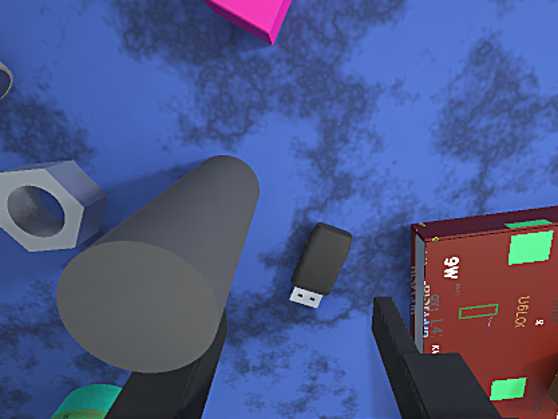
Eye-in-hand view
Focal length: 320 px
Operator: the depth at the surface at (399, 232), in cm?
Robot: 14.4cm
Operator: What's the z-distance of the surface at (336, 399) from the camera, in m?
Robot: 0.179m
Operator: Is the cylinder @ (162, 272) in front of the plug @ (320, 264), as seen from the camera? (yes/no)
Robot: yes
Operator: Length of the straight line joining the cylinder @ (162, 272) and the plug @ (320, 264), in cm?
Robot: 9.3cm
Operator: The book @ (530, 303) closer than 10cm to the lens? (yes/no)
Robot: no
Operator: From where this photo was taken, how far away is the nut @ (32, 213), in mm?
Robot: 139mm
